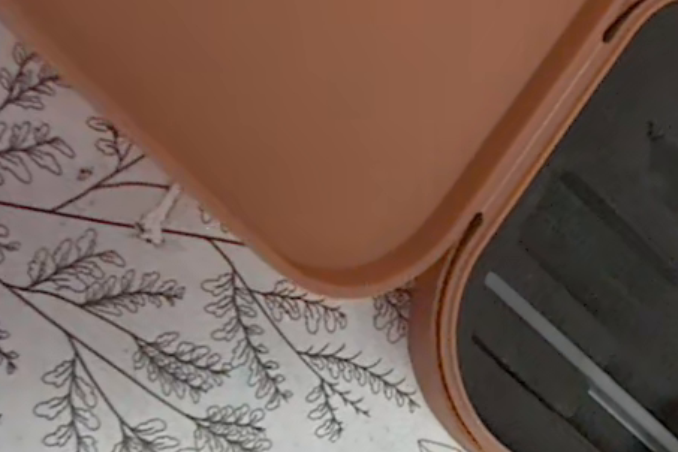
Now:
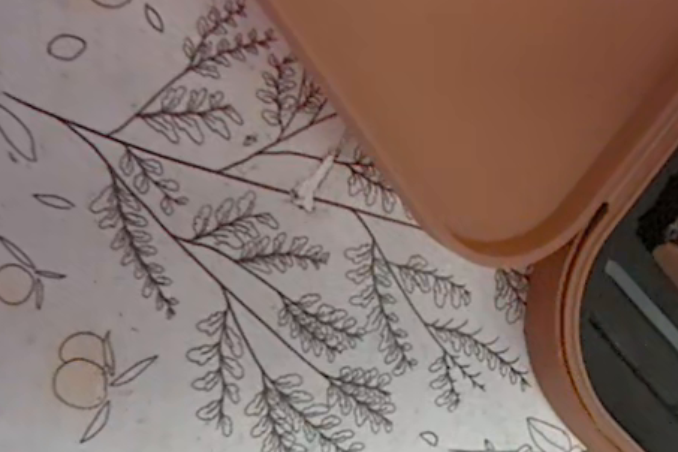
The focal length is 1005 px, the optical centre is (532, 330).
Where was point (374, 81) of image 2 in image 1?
[196, 111]
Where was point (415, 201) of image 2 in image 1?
[251, 237]
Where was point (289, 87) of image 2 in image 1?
[124, 112]
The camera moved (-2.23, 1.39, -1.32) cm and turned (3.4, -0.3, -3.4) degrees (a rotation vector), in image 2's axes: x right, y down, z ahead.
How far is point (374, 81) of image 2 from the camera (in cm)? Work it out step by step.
Same point in image 1: (196, 111)
Lens distortion: small, but non-square pixels can throw off triangulation
Depth ≈ 16.8 cm
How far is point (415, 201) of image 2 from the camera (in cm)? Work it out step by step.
Same point in image 1: (251, 237)
Lens distortion: small, but non-square pixels can throw off triangulation
Depth ≈ 17.2 cm
